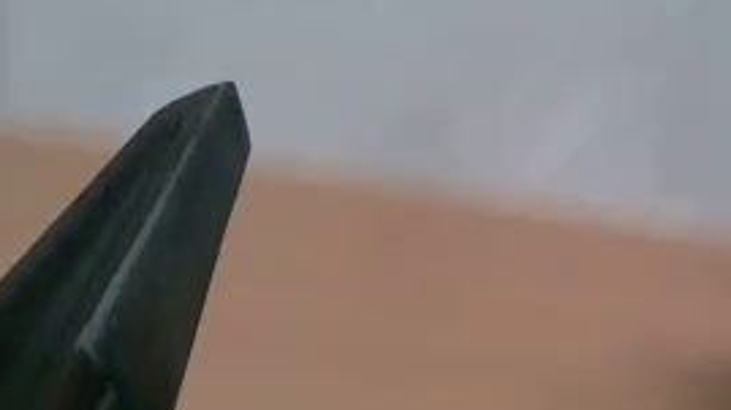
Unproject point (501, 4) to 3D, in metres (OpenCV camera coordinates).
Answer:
(0.149, -0.220, 0.946)

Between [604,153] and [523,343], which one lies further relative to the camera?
[604,153]

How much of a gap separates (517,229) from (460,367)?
255mm

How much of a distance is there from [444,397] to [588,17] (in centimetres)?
45.9

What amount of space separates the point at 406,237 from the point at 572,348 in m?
0.220

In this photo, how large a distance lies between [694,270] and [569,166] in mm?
204

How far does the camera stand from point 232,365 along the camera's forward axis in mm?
727

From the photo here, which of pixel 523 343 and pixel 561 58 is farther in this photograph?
pixel 561 58

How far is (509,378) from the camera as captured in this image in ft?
2.414

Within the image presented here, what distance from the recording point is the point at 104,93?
109.4 centimetres

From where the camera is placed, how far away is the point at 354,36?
99.7 cm

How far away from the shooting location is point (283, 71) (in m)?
1.036

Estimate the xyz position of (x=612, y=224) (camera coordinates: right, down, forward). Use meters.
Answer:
(0.285, 0.022, 0.992)

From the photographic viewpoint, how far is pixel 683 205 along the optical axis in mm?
1043

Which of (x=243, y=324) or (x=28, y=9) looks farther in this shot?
(x=28, y=9)

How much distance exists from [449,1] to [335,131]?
214 millimetres

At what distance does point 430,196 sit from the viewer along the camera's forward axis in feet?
3.283

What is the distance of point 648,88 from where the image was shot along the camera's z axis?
0.967 m

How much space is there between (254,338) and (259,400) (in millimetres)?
77

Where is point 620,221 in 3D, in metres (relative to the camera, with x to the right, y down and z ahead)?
(0.297, 0.019, 1.000)

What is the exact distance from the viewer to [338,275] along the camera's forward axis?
0.847 m
